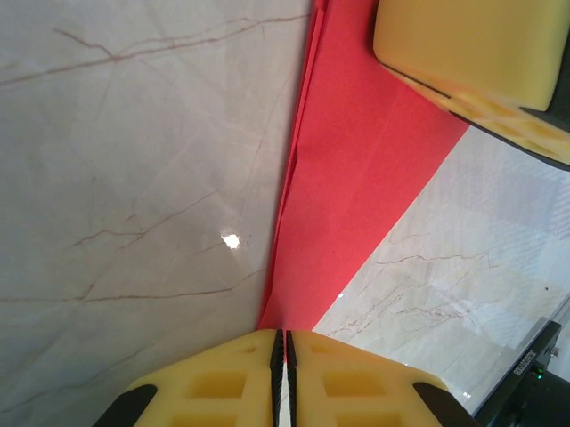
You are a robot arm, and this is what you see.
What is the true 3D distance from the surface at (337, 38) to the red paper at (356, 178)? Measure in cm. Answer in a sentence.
From the surface at (337, 38) to the red paper at (356, 178) it is 3.5 centimeters.
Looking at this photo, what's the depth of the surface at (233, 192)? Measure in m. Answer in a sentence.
Measured from the camera, the surface at (233, 192) is 0.073 meters away.
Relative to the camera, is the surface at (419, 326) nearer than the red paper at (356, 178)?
No.
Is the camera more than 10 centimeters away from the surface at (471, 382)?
Yes.
